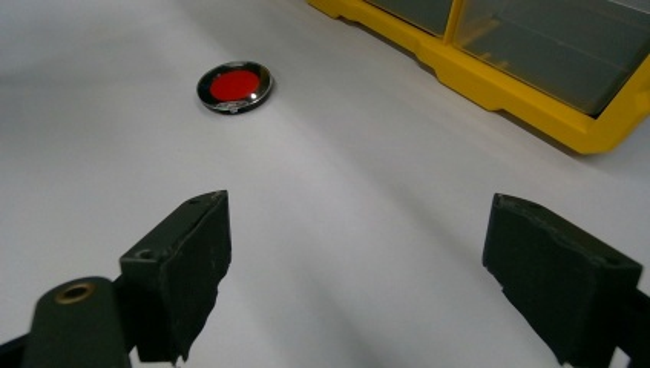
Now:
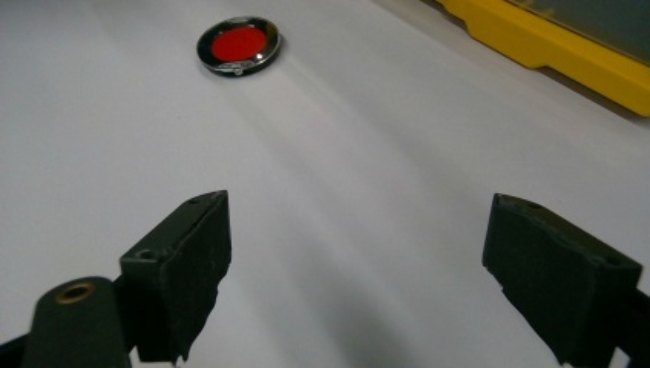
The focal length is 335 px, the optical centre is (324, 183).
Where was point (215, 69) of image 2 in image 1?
[213, 108]
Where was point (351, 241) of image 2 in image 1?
[331, 262]
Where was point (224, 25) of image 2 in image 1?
[222, 68]
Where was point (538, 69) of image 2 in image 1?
[496, 112]
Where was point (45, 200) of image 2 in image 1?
[54, 224]
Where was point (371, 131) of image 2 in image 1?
[351, 164]
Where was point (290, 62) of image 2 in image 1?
[281, 102]
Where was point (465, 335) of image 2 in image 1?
[428, 344]
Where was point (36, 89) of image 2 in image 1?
[48, 123]
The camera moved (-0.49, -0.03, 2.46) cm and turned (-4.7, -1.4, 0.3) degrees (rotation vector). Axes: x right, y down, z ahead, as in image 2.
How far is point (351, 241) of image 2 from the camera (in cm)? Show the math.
Match in image 1: (331, 262)
Lens distortion: small
Corrected for the turn = (331, 262) rotated by (4.7, 1.4, -0.3) degrees = (339, 233)
Disparity in x = 339 - 351 = -12 px
Pixels from centre = 339 - 324 = 15 px
Depth = (focal length × move right - pixels from centre × move ahead) / disparity = (335 × (-0.49) - 15 × 2.46) / (-12) = (-164.15 - 36.9) / (-12) = -201.05 / (-12) = 16.8 cm
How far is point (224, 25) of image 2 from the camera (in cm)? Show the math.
Match in image 1: (222, 68)
Lens distortion: small
Corrected for the turn = (222, 68) rotated by (4.7, 1.4, -0.3) degrees = (227, 38)
Disparity in y = 38 - 25 = 13 px
Pixels from centre = 38 - 183 = -145 px
Depth = (focal length × move down - pixels from centre × move ahead) / disparity = (335 × (-0.03) - (-145) × 2.46) / 13 = (-10.05 - (-356.7)) / 13 = 346.65 / 13 = 26.7 cm
